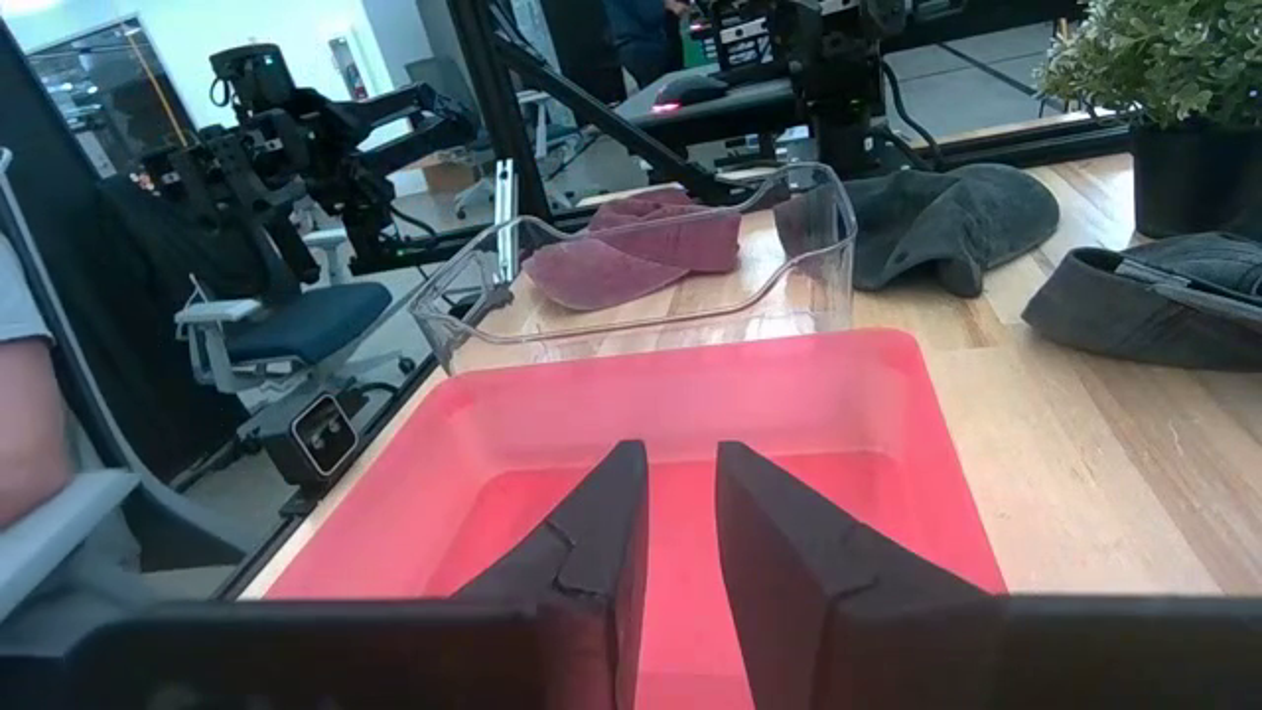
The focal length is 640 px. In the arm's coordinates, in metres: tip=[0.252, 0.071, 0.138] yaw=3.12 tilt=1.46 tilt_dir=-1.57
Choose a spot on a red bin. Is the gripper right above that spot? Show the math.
Red bin: at (689, 454)
Going straight down, the gripper lands: below the picture
Offset right in the picture ~ -0.008 m
Offset up in the picture ~ 0.213 m
Picture right, in the arm's axes = (cos(yaw), sin(yaw)) = (cos(3.12), sin(3.12)) = (-1.000, 0.022)
Picture up, in the arm's axes = (-sin(yaw), cos(yaw)) = (-0.022, -1.000)
Move = offset right * picture right + offset up * picture up = -0.008 * (-1.000, 0.022) + 0.213 * (-0.022, -1.000) = (0.003, -0.213) m
New position = tip + move = (0.252, 0.071) + (0.003, -0.213) = (0.255, -0.142) m
Distance to move = sqrt(0.003**2 + (-0.213)**2) = 0.213 m
Lined up (within 0.02 m)? 0.213 >= 0.02, so no
